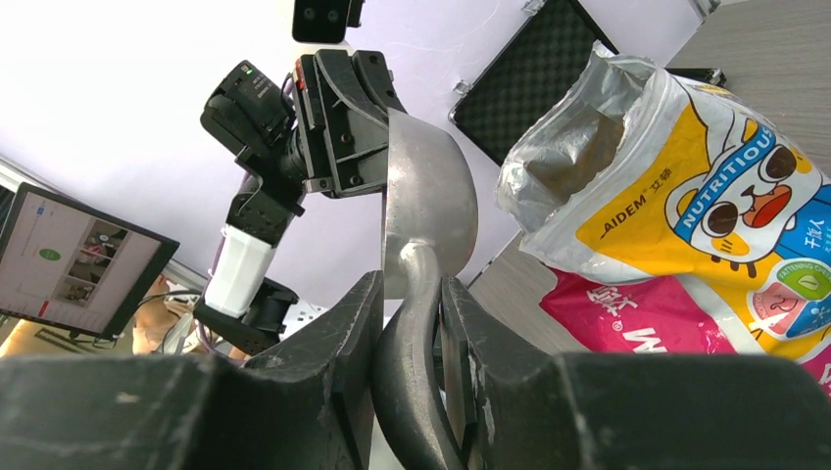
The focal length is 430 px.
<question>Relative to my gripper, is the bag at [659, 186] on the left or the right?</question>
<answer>Right</answer>
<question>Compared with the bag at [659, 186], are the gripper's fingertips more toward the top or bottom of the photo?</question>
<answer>Bottom</answer>
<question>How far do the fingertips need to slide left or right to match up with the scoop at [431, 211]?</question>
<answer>0.3 inches right</answer>
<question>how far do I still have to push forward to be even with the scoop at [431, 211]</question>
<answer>Approx. 1.2 inches</answer>
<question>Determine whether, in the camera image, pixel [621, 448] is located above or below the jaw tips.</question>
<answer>Below</answer>
